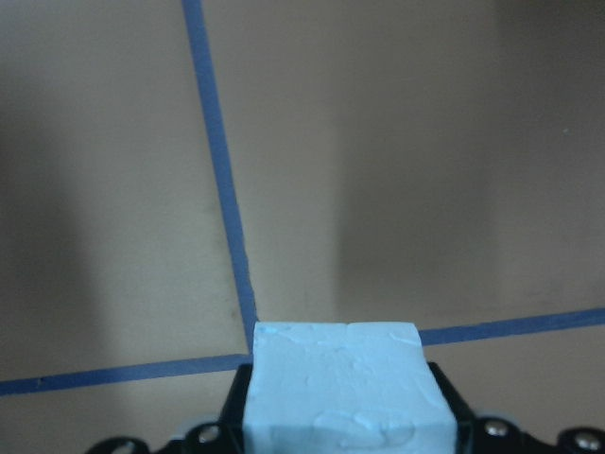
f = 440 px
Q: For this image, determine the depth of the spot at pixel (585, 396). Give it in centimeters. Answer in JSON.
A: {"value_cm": 25.3}
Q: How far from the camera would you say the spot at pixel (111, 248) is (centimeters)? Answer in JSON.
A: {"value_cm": 25.6}
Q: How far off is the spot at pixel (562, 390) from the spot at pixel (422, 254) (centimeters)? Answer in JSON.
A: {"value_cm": 11.6}
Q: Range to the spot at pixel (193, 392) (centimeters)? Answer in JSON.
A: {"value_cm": 26.9}
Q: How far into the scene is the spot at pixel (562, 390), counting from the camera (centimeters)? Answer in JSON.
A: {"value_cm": 25.3}
